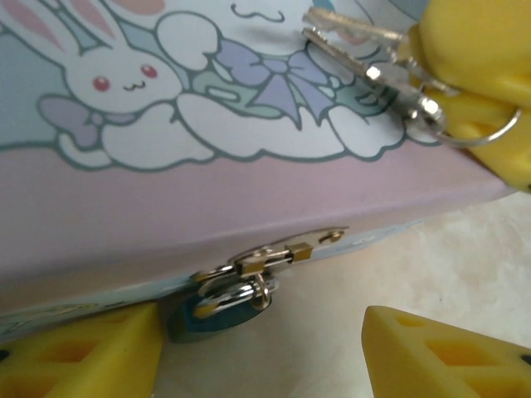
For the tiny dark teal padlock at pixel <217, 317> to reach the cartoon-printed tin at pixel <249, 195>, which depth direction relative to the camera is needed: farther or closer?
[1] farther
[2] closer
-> 2
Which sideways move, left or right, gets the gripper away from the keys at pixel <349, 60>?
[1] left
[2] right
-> 1
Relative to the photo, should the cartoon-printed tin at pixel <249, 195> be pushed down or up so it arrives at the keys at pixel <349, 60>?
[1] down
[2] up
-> 2
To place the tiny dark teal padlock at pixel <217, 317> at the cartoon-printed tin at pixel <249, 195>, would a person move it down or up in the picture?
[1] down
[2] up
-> 2
